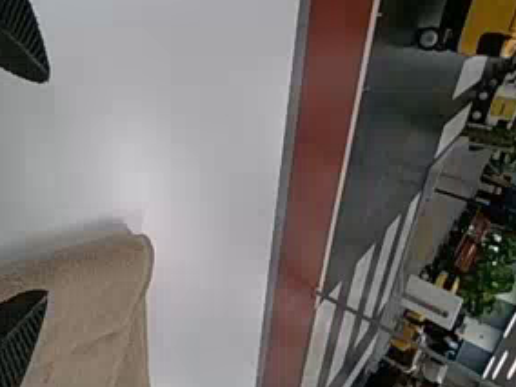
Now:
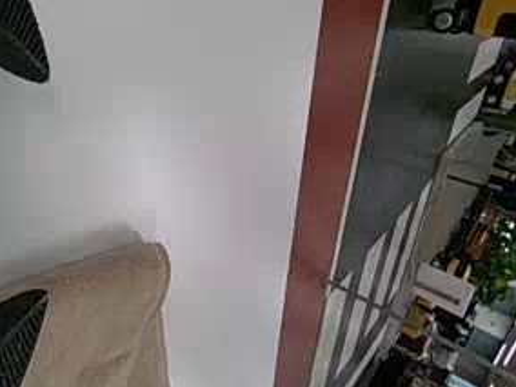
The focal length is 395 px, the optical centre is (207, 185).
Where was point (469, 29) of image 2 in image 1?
[453, 48]
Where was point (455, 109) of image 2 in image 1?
[441, 124]
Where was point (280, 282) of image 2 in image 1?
[263, 283]
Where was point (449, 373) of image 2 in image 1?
[439, 386]
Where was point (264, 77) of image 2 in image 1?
[245, 87]
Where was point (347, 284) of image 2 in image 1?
[336, 295]
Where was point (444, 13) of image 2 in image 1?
[429, 32]
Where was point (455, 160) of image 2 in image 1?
[442, 174]
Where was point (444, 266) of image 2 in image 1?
[432, 278]
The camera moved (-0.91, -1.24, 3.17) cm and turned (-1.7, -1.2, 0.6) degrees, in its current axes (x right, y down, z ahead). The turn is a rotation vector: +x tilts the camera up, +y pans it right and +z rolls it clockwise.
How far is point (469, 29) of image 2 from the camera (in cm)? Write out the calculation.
Same point in image 1: (453, 48)
Lens distortion: small
With the camera's turn undone = (453, 48) rotated by (1.7, 1.2, -0.6) degrees = (466, 30)
Parallax in x = 466 − 469 = -3 px, too small to triangulate
Depth ≈ 330.1 cm
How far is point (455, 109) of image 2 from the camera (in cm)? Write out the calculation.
Same point in image 1: (441, 124)
Lens distortion: small
With the camera's turn undone = (441, 124) rotated by (1.7, 1.2, -0.6) degrees = (453, 109)
Parallax in x = 453 − 455 = -2 px, too small to triangulate
Depth ≈ 523.5 cm
